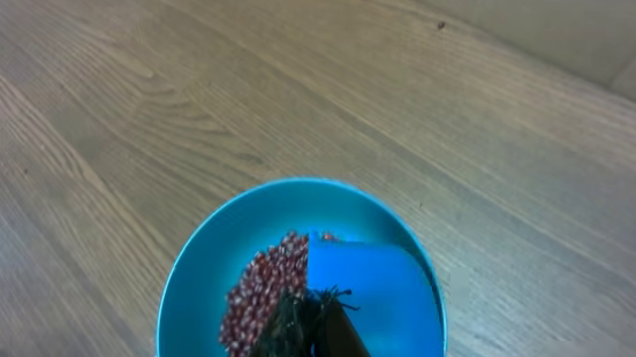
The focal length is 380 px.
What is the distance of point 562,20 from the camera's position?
32.5 centimetres

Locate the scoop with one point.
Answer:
(375, 301)

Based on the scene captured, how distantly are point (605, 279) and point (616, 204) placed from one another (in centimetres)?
6.5

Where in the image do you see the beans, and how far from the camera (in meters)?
(254, 301), 0.263 meters

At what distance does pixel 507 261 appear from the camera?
0.300 m

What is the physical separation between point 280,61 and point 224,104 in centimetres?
7.8

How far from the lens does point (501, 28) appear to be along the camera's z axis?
373 millimetres

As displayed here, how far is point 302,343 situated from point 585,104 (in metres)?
0.384

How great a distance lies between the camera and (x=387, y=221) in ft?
0.766

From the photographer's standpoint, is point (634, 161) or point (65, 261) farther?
point (65, 261)

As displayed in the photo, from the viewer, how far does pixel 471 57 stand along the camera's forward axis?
38.0 centimetres

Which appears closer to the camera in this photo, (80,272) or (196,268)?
(196,268)

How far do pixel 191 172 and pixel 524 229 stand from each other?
0.310 m

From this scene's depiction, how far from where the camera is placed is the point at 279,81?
40.4 centimetres

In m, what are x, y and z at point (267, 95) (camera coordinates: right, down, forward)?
(-0.053, -0.089, 0.399)

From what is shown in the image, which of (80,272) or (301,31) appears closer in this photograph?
(80,272)

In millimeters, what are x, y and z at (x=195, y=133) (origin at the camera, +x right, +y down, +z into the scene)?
(-129, -48, 394)

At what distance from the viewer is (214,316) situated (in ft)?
0.856

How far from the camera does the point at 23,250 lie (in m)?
0.370
